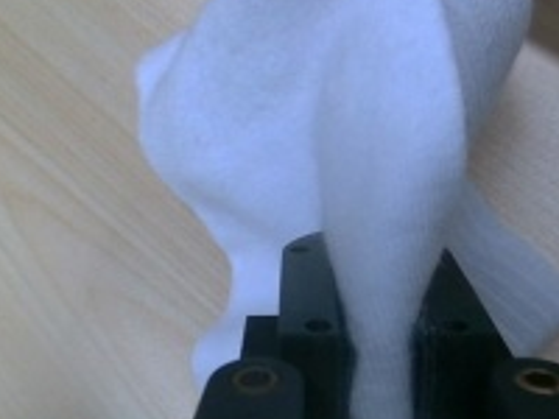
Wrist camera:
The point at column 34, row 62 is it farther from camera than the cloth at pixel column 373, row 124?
Yes
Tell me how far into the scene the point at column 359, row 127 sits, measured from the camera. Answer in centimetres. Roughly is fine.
9 cm
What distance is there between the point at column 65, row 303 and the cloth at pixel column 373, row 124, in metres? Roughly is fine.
0.11 m
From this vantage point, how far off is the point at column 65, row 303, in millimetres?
163 mm
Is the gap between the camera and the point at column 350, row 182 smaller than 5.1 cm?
No
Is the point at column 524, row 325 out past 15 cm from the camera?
No
